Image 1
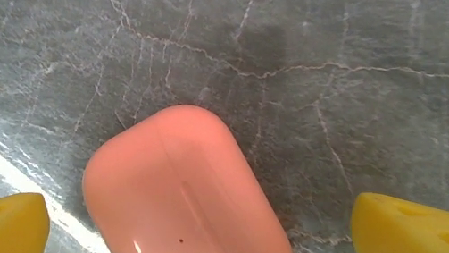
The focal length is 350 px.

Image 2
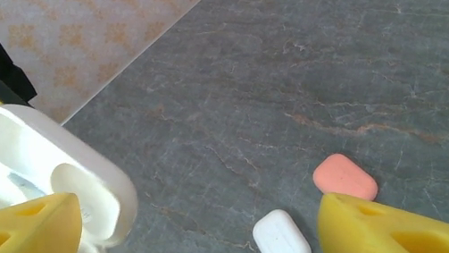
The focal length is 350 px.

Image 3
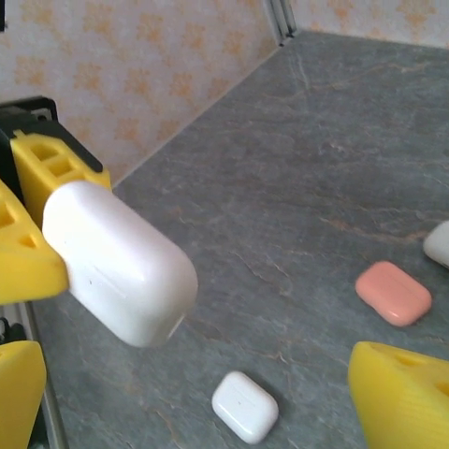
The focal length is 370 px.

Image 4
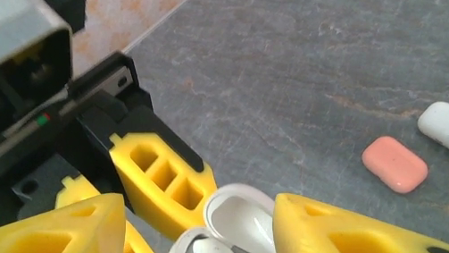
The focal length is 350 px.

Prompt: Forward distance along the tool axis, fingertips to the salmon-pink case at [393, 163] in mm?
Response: 223 mm

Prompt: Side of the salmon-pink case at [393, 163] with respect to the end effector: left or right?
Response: right

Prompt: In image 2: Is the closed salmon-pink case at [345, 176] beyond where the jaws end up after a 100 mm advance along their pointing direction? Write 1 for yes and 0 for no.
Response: 1

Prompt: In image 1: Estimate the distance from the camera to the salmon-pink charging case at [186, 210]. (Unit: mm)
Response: 86 mm

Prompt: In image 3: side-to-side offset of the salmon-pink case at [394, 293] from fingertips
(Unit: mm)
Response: 177 mm right

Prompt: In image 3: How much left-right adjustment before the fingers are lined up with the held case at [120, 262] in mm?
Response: 23 mm left

